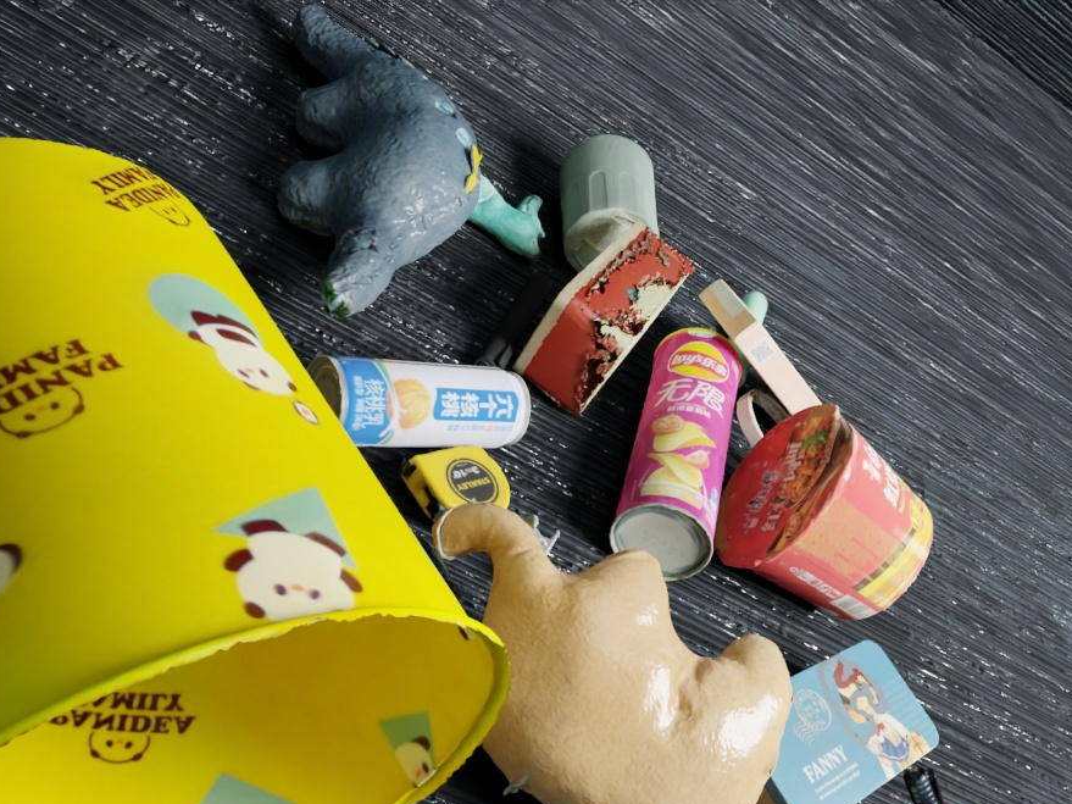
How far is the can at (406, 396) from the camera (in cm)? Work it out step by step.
Edges: (317, 386), (530, 399)
True size across the view ≈ 13.2 cm
Apparent size = √((530 - 317)² + (399 - 386)²) = 213 px
Focal length ≈ 1120 px
Distance = focal length × true size / apparent size = 1120 × 13.2 / 213 = 69.4 cm
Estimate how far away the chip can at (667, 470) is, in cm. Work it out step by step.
Edges: (723, 336), (662, 575)
True size across the view ≈ 17.9 cm
Apparent size = √((723 - 662)² + (575 - 336)²) = 247 px
Distance = focal length × true size / apparent size = 1120 × 17.9 / 247 = 81.2 cm
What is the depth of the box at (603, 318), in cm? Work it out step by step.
Edges: (661, 238), (540, 390)
True size across the view ≈ 14.8 cm
Apparent size = √((661 - 540)² + (390 - 238)²) = 194 px
Distance = focal length × true size / apparent size = 1120 × 14.8 / 194 = 85.4 cm
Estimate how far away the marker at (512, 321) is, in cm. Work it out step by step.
Edges: (547, 276), (490, 366)
True size across the view ≈ 7.9 cm
Apparent size = √((547 - 490)² + (366 - 276)²) = 107 px
Distance = focal length × true size / apparent size = 1120 × 7.9 / 107 = 82.7 cm
